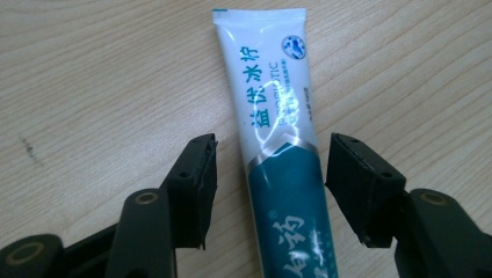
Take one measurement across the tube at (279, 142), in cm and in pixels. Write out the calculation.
Actual size: about 3.3 cm
Opposite edges: (241, 147), (316, 138)
Size in pixels = sqrt((316 - 241)^2 + (147 - 138)^2) = 76 px
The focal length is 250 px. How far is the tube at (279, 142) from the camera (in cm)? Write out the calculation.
Distance = focal length * actual size / size in pixels = 250 * 3.3 / 76 = 10.9 cm
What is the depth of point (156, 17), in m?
0.13
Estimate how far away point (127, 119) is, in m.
0.12
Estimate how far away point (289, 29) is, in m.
0.12
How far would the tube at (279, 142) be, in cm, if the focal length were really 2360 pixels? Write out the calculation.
Distance = focal length * actual size / size in pixels = 2360 * 3.3 / 76 = 102.5 cm
